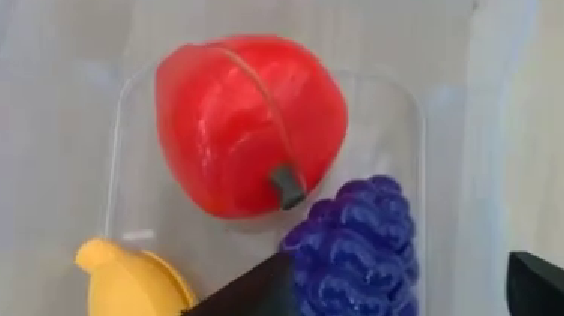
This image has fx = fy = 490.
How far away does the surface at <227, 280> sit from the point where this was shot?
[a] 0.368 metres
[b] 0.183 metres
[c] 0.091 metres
b
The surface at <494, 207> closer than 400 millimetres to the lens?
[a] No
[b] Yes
b
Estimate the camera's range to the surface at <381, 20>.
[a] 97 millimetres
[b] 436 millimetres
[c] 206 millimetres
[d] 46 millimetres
c
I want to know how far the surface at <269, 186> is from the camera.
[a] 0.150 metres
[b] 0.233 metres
a
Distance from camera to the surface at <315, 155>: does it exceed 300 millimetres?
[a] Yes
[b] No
b
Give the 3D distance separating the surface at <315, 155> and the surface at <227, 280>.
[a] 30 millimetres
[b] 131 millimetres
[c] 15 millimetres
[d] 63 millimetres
d
